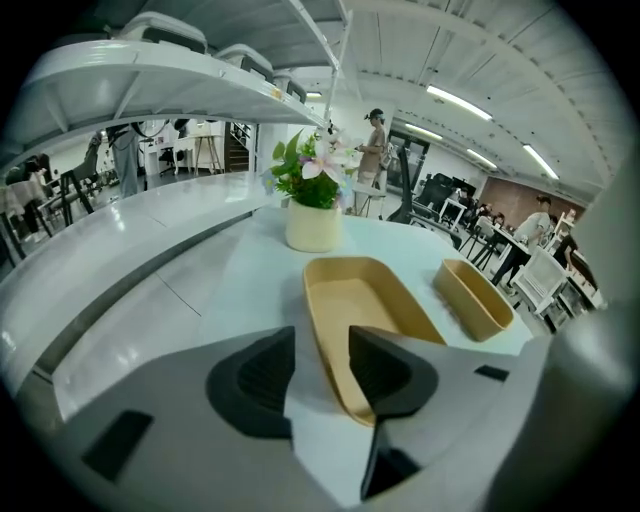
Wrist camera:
4 in: is the tan container at pixel (x=365, y=299) farther than that from the camera? Write 1 for yes and 0 for no.
1
So how far away from us is the spot at (x=201, y=167) in this picture? Round it.
91 in
Which one is more distant from the lens: the spot at (x=447, y=342) or the spot at (x=404, y=279)?
the spot at (x=404, y=279)
The spot at (x=293, y=249) vs the spot at (x=445, y=231): is the first one nearer the camera? Write 1 for yes and 0 for no.
1
Taking depth into account, what's the distance between the spot at (x=397, y=278) and the spot at (x=447, y=342)? Round it.
5 in
